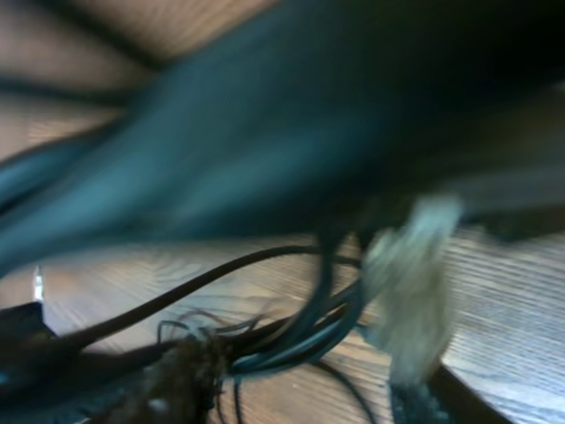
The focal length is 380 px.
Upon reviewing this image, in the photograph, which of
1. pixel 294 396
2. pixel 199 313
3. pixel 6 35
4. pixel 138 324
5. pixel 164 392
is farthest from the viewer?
pixel 6 35

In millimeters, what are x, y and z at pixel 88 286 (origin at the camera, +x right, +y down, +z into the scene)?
(-324, 126, 664)

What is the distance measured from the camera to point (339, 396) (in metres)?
0.309

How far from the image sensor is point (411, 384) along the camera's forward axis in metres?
0.073

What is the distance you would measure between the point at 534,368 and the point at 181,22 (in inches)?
16.75

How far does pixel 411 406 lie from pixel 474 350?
0.188m

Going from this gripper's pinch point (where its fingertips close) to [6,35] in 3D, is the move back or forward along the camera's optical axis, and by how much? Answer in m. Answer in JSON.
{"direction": "forward", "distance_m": 0.671}

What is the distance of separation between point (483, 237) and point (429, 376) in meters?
0.177

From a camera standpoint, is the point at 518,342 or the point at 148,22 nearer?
the point at 518,342

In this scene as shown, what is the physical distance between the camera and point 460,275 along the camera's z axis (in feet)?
0.755

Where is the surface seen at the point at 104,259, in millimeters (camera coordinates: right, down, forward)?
(-274, 74, 609)

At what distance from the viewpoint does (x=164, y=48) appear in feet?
1.414

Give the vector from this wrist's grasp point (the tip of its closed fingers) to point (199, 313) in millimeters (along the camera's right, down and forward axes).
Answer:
(-99, 81, 344)

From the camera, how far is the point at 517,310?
21.0cm

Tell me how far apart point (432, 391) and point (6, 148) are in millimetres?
945

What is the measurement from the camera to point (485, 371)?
225 mm

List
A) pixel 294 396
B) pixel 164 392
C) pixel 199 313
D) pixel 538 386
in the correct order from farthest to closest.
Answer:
pixel 199 313 > pixel 294 396 > pixel 538 386 > pixel 164 392

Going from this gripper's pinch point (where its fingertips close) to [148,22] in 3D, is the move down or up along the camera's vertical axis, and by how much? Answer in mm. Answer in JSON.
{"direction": "up", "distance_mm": 251}

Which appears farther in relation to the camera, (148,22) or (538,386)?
(148,22)

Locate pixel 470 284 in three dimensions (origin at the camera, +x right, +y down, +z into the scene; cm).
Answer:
(11.6, 4.5, 22.7)

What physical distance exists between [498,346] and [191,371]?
20.9 cm

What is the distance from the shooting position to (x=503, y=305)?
0.214 meters

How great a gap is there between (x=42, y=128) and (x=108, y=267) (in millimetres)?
334

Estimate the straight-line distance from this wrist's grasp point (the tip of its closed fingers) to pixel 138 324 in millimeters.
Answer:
517

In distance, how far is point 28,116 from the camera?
78.6cm

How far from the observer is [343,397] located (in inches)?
12.06
